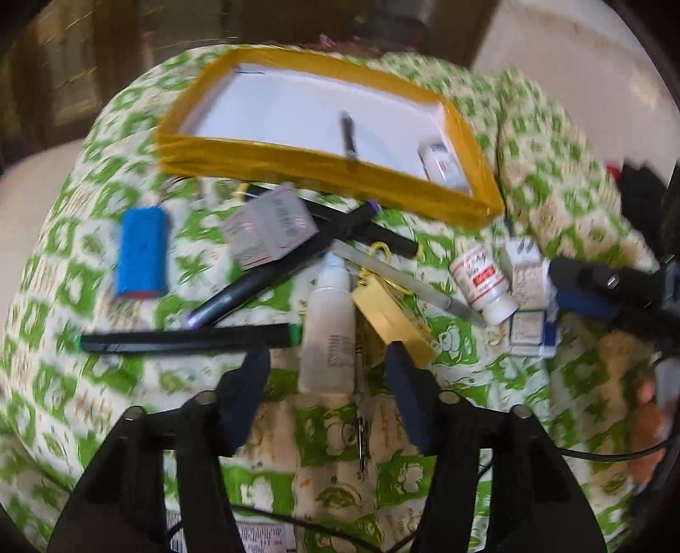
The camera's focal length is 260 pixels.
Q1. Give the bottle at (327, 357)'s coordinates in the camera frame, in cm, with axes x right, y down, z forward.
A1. (0.0, 3.9, 12.8)

